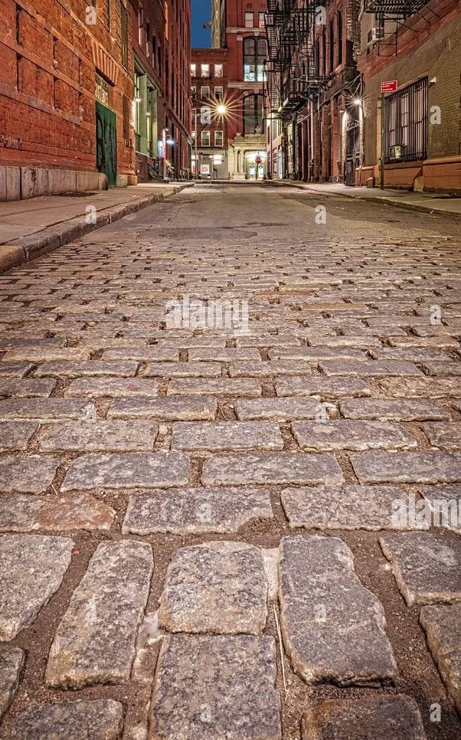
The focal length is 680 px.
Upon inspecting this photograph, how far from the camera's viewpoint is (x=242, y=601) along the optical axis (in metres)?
1.50

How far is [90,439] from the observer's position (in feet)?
7.95

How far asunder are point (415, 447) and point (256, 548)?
891 millimetres

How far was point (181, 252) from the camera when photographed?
7.63m

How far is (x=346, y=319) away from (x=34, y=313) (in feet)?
6.67

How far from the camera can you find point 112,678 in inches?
50.3

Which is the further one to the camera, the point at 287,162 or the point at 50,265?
the point at 287,162

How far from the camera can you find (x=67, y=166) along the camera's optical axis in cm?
1665

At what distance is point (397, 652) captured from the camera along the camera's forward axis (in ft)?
4.49

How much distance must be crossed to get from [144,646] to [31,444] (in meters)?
1.18

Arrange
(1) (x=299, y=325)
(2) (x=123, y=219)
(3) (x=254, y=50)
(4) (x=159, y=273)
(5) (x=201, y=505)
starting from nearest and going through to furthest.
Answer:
1. (5) (x=201, y=505)
2. (1) (x=299, y=325)
3. (4) (x=159, y=273)
4. (2) (x=123, y=219)
5. (3) (x=254, y=50)

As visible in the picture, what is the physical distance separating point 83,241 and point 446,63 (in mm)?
13829

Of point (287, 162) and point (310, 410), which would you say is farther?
point (287, 162)

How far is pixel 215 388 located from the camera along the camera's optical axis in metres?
2.99

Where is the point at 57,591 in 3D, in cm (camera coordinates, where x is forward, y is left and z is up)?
(154, 39, -50)

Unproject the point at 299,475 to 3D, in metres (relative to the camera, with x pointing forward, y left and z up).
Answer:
(2.14, -0.21, -0.33)

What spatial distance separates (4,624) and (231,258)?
5952mm

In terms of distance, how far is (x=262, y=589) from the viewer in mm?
1547

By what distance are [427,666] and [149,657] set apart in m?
0.53

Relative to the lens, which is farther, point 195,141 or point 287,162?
point 195,141

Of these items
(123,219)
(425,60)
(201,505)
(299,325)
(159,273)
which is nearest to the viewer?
(201,505)

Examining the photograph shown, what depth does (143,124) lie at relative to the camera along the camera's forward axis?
31.3m

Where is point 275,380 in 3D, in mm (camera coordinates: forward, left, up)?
(3115, -203, -46)
